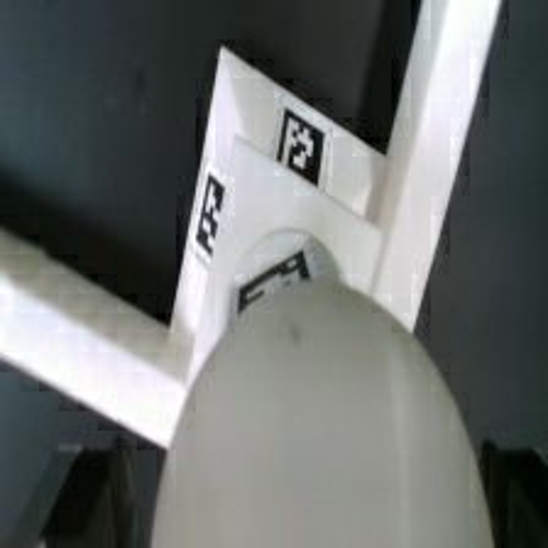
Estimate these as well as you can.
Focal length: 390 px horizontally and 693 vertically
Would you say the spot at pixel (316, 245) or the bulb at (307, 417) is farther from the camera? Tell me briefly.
The farther one is the spot at pixel (316, 245).

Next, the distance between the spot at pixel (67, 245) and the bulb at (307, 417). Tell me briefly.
About 16.4 centimeters apart.

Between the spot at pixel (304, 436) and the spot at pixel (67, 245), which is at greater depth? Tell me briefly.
The spot at pixel (67, 245).

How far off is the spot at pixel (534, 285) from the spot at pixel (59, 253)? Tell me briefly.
Close to 24.7 centimeters.

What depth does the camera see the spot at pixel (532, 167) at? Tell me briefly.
Roughly 20.0 centimeters from the viewpoint.

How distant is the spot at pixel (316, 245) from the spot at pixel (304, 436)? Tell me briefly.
5.4 centimeters

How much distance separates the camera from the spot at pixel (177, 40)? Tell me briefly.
Depth: 18.1 centimeters.

